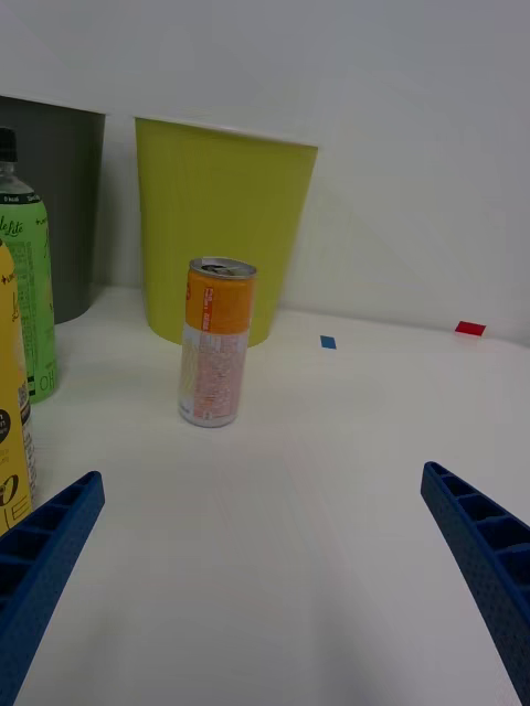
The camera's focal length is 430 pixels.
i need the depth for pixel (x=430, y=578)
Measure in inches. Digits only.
10.4
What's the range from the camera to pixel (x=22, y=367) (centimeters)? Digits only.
22.4
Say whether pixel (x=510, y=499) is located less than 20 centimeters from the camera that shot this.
no
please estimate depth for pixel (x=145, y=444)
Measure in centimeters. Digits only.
33.8
